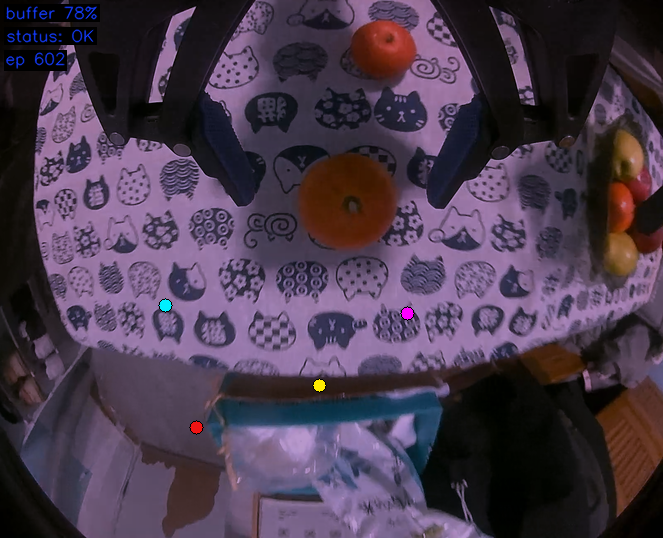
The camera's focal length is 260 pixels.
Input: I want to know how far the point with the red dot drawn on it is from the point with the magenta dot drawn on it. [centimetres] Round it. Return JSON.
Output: {"estimate_cm": 116}
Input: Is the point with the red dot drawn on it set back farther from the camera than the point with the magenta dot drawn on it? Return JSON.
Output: {"estimate": true}
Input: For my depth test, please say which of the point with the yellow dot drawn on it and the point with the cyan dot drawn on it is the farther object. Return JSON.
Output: {"estimate": "point with the yellow dot drawn on it"}
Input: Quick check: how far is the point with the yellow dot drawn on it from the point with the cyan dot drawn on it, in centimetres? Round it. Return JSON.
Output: {"estimate_cm": 25}
